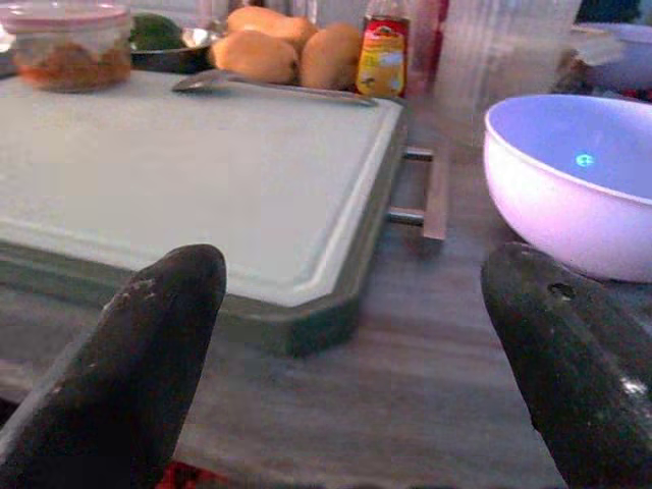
Say the depth of the surface at (x=608, y=315). Report lengths in m.
=> approx. 0.064 meters
Say the depth of the surface at (x=554, y=455). Report lengths in m.
=> approx. 0.070 meters
Say the depth of the surface at (x=534, y=239). Report lengths in m.
=> approx. 0.189 meters
Say the depth of the surface at (x=437, y=112). Report lengths in m.
=> approx. 0.353 meters
Say the depth of the surface at (x=586, y=267). Report lengths in m.
=> approx. 0.179 meters
Say the depth of the surface at (x=376, y=286). Report lengths in m.
=> approx. 0.188 meters
Give the depth of the surface at (x=25, y=358) relative to the camera. Report lengths in m.
=> approx. 0.150 meters
